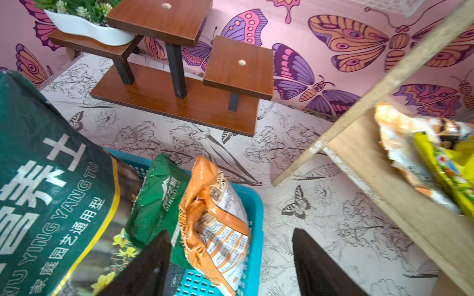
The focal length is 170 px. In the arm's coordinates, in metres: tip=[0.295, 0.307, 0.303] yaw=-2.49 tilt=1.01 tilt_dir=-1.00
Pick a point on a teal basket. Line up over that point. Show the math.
Teal basket: at (196, 286)
Going straight down, the gripper lands at: (219, 247)
Offset right in the picture ≈ -0.031 m
Offset up in the picture ≈ -0.056 m
Picture right, in the arm's axes = (cos(yaw), sin(yaw)) = (cos(-2.49), sin(-2.49)) = (-0.795, -0.606)
Picture up, in the arm's axes = (-sin(yaw), cos(yaw)) = (0.606, -0.795)
Move = offset right · picture right + offset up · picture up = -0.031 · (-0.795, -0.606) + (-0.056) · (0.606, -0.795) = (-0.009, 0.063) m
New position = tip + move = (0.295, 0.307) + (-0.009, 0.063) = (0.286, 0.370) m
Distance to move = √((-0.009)² + 0.063²) = 0.064 m
Lined up already (within 0.02 m)? 0.064 ≥ 0.02, so no
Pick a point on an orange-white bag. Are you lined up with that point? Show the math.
Orange-white bag: at (213, 215)
Going straight down, the gripper lands at: (219, 247)
Offset right in the picture ≈ -0.011 m
Offset up in the picture ≈ 0.033 m
Picture right, in the arm's axes = (cos(yaw), sin(yaw)) = (cos(-2.49), sin(-2.49)) = (-0.795, -0.606)
Picture up, in the arm's axes = (-sin(yaw), cos(yaw)) = (0.606, -0.795)
Move = offset right · picture right + offset up · picture up = -0.011 · (-0.795, -0.606) + 0.033 · (0.606, -0.795) = (0.029, -0.020) m
New position = tip + move = (0.295, 0.307) + (0.029, -0.020) = (0.324, 0.287) m
Distance to move = √(0.029² + (-0.020)²) = 0.035 m
Lined up (within 0.02 m)? 0.035 ≥ 0.02, so no
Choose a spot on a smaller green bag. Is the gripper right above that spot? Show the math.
Smaller green bag: at (153, 217)
Going straight down, the gripper lands at: (219, 247)
Offset right in the picture ≈ -0.085 m
Offset up in the picture ≈ 0.029 m
Picture right, in the arm's axes = (cos(yaw), sin(yaw)) = (cos(-2.49), sin(-2.49)) = (-0.795, -0.606)
Picture up, in the arm's axes = (-sin(yaw), cos(yaw)) = (0.606, -0.795)
Move = offset right · picture right + offset up · picture up = -0.085 · (-0.795, -0.606) + 0.029 · (0.606, -0.795) = (0.085, 0.028) m
New position = tip + move = (0.295, 0.307) + (0.085, 0.028) = (0.380, 0.335) m
Distance to move = √(0.085² + 0.028²) = 0.089 m
Lined up (within 0.02 m)? 0.089 ≥ 0.02, so no
